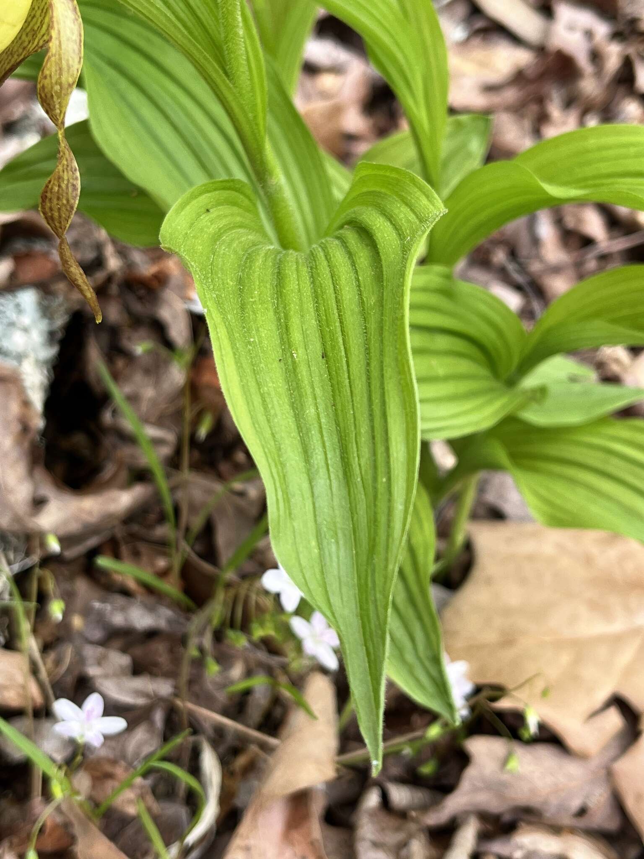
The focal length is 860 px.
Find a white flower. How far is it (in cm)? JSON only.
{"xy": [86, 721], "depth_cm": 19.2}
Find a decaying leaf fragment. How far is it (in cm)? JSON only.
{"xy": [535, 786], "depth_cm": 22.5}
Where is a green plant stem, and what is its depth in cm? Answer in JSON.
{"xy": [280, 204], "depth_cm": 17.8}
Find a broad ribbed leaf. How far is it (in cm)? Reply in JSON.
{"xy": [320, 391], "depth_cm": 14.7}
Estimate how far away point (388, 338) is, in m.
0.142
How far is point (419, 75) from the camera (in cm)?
18.7
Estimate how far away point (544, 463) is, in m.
0.224
